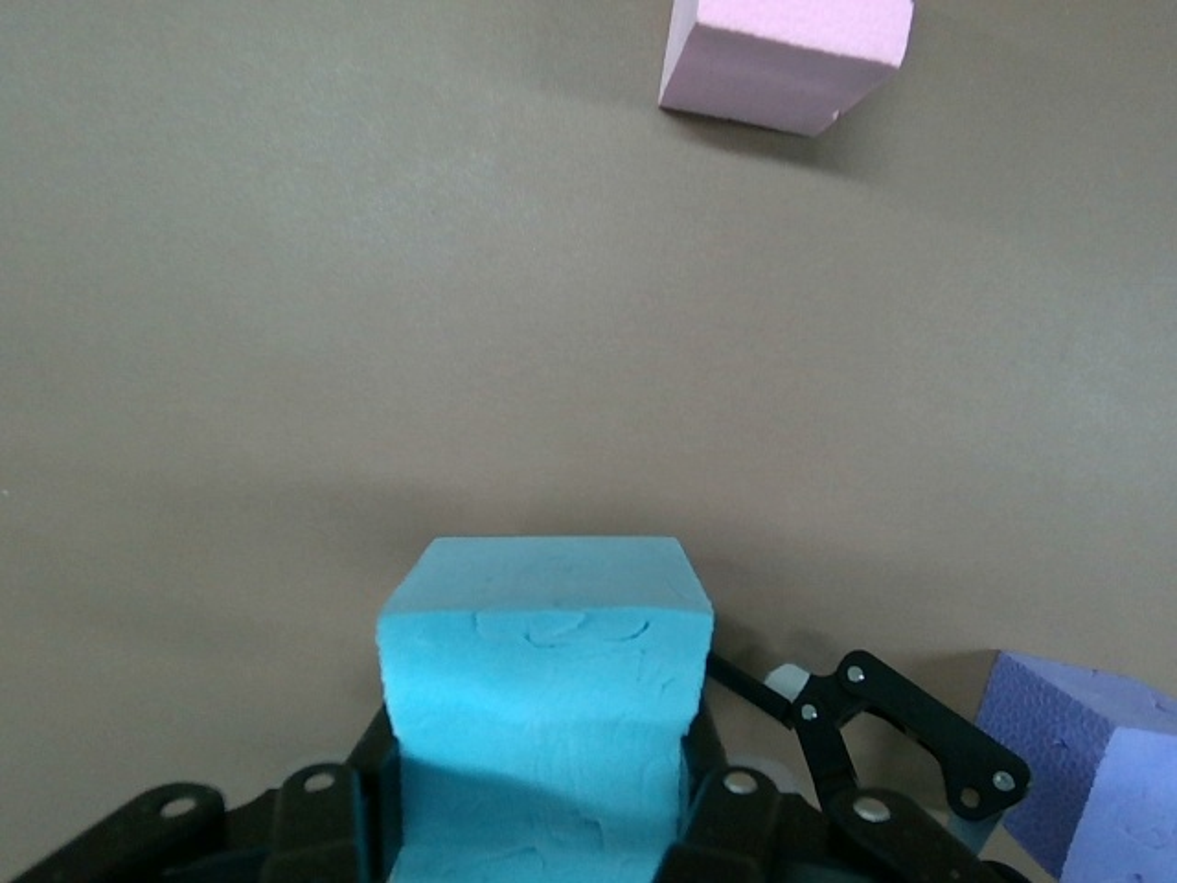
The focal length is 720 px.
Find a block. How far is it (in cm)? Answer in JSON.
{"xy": [545, 657], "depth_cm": 12.7}
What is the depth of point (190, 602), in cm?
26.3
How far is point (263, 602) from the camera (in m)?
0.265
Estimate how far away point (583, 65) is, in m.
0.249
